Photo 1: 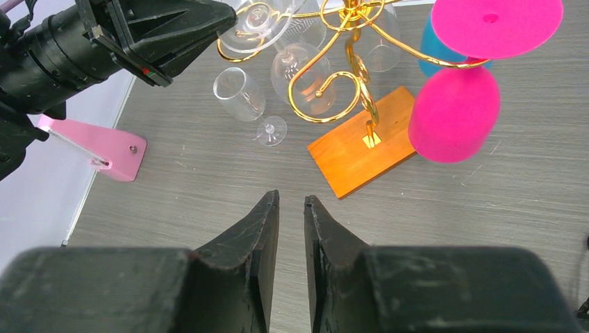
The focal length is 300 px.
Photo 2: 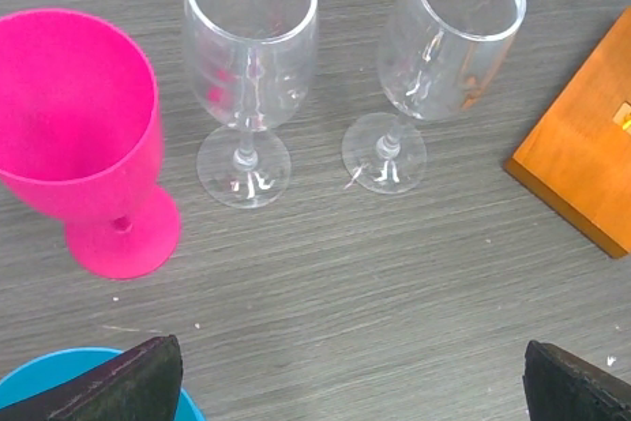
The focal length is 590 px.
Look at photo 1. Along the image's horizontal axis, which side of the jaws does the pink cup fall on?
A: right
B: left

A

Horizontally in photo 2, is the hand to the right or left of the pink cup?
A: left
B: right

B

